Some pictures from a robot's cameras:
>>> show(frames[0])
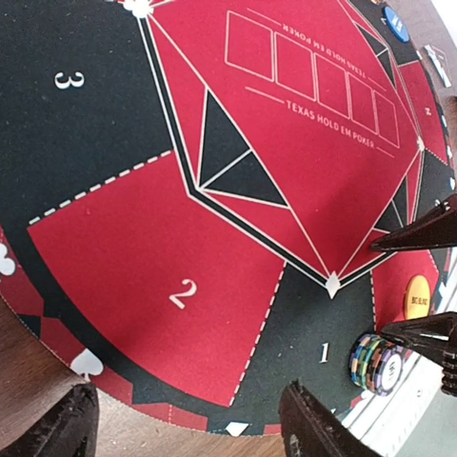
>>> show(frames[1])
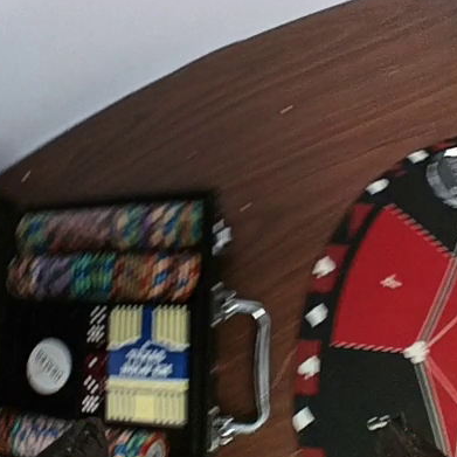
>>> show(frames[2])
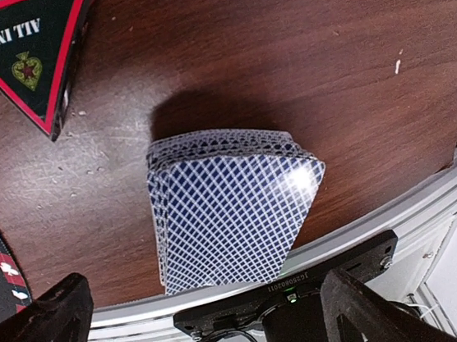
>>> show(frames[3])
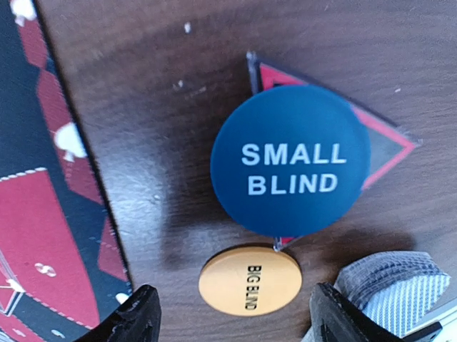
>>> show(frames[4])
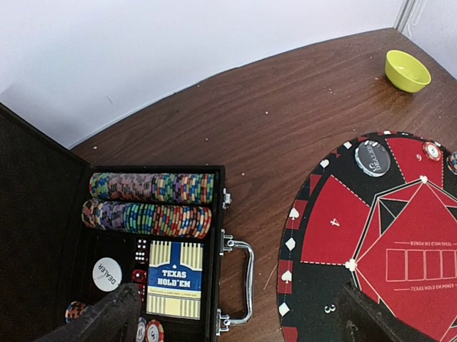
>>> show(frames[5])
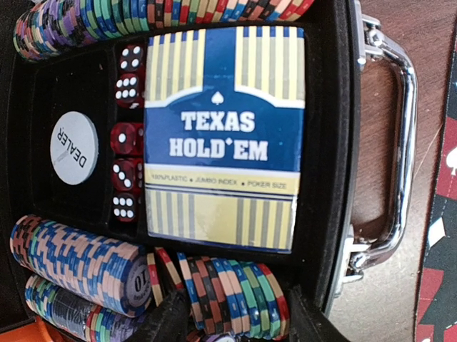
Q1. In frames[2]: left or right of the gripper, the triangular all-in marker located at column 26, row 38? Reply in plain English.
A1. The answer is left.

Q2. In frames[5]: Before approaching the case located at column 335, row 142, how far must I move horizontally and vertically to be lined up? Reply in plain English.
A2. About 3.3cm right and 6.6cm up.

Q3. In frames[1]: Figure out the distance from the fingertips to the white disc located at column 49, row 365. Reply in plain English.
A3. That's about 28.8cm.

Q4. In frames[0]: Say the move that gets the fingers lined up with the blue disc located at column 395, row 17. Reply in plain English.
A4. Roughly 24.7cm right and 21.6cm up.

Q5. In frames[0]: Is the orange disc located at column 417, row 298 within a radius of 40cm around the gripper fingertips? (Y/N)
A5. Y

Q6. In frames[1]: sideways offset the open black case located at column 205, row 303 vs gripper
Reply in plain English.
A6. Roughly 2.9cm left for the open black case located at column 205, row 303.

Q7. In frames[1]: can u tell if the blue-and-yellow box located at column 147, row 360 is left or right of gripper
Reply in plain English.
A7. The blue-and-yellow box located at column 147, row 360? left.

